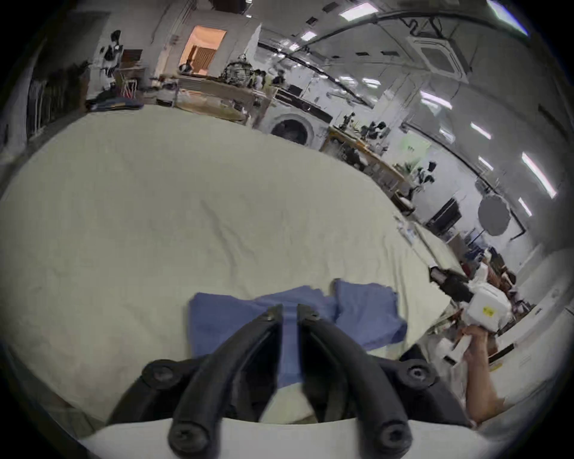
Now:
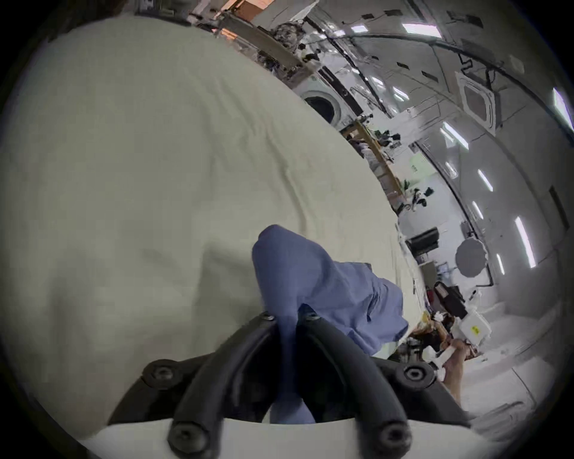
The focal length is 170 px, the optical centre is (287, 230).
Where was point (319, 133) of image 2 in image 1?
[284, 161]
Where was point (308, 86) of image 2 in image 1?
[273, 114]
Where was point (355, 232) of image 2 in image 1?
[334, 247]
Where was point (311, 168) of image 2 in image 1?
[271, 203]
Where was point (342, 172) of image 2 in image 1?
[314, 191]
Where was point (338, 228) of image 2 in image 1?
[307, 252]
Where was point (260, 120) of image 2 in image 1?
[213, 179]
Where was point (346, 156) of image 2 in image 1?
[321, 170]
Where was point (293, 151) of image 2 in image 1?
[248, 196]
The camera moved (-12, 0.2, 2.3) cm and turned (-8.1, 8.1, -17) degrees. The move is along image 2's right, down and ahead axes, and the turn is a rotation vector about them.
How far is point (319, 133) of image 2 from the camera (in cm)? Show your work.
Match in image 1: (284, 161)
Lens distortion: too large to triangulate
Depth ≈ 55.2 cm
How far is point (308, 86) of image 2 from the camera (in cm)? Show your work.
Match in image 1: (273, 114)
Lens distortion: too large to triangulate
Depth ≈ 104.3 cm
